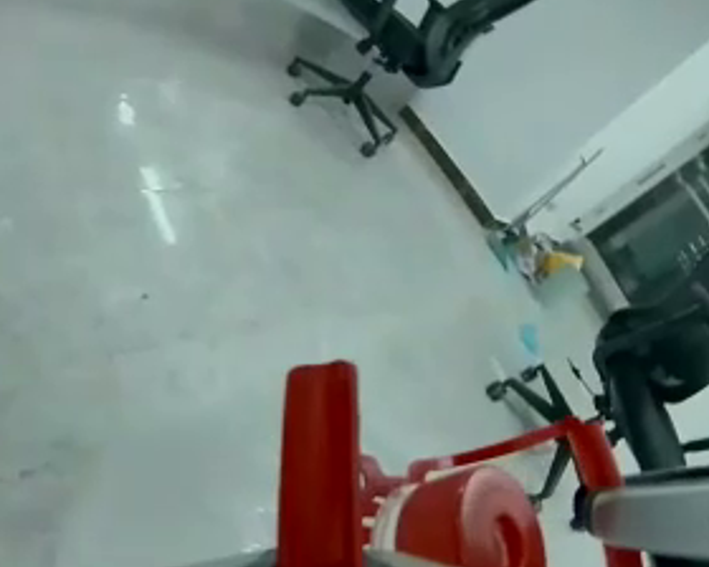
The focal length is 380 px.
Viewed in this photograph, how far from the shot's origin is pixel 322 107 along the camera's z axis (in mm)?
1817

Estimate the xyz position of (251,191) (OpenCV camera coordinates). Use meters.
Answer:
(-0.281, -0.264, 1.053)

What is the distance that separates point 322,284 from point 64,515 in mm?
765

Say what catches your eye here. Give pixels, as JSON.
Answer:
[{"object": "cap", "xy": [474, 530]}]

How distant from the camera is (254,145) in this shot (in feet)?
4.003

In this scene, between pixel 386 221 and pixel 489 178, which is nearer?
pixel 386 221

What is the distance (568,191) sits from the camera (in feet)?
8.143

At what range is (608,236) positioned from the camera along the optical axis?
3943 mm

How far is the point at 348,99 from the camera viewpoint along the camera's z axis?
183.0 cm

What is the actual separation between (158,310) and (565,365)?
206.3 centimetres

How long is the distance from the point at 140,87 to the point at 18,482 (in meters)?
1.139

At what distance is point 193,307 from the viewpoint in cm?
70.4

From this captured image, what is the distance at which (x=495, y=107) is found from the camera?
2256 millimetres

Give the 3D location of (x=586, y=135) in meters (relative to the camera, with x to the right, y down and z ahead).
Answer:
(1.252, -0.840, 1.949)

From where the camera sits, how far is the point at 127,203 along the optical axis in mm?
756

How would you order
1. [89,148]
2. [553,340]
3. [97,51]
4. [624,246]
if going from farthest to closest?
[624,246] > [553,340] > [97,51] > [89,148]

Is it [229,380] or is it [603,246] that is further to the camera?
[603,246]

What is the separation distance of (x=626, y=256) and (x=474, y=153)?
270.7 centimetres
